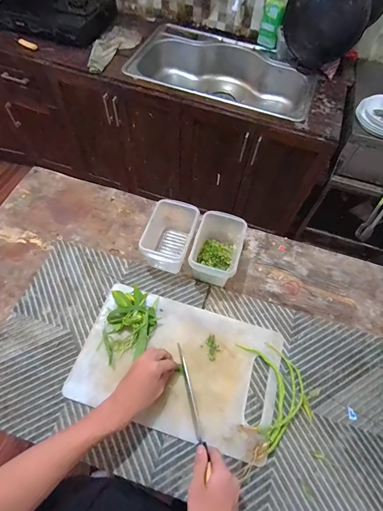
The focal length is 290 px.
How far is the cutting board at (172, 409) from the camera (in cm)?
59.5
